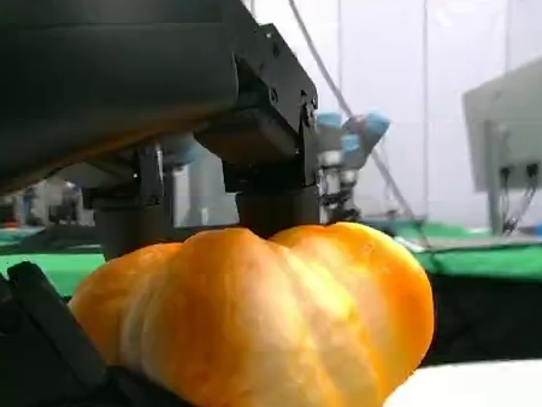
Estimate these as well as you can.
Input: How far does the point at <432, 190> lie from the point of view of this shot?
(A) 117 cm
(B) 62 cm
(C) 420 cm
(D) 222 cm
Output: (D)
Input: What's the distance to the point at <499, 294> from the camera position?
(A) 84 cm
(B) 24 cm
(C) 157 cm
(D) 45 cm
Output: (A)
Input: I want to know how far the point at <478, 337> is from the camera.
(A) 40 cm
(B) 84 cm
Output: (B)
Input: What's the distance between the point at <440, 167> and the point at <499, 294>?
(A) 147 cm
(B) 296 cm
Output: (A)
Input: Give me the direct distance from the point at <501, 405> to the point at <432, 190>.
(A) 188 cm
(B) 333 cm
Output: (A)
